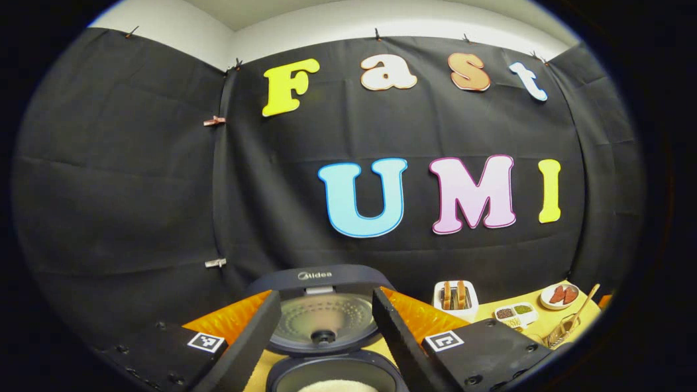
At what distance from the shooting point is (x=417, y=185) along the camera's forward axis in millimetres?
718

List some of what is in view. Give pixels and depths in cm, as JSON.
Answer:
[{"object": "rice cooker", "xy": [326, 335], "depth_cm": 26.2}]

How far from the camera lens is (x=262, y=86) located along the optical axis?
0.904 meters

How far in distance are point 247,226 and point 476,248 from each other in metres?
0.933

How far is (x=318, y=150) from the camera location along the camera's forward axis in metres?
0.803

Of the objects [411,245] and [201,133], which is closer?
[411,245]

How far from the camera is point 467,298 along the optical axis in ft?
1.466

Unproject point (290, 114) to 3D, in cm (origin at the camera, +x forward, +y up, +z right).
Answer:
(84.1, 41.0, -24.8)

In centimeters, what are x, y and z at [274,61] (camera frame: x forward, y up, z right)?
(88.8, 84.2, -38.3)

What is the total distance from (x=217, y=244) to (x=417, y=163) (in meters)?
0.925

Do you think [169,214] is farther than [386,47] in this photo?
No

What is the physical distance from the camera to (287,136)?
83.2 cm

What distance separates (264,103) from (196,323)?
3.512 ft

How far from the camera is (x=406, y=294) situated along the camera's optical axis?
68.9 cm

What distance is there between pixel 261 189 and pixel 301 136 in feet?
0.989

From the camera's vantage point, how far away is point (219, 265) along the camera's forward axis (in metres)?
0.761

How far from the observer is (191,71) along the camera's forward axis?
0.677 m

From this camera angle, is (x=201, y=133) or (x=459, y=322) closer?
(x=459, y=322)
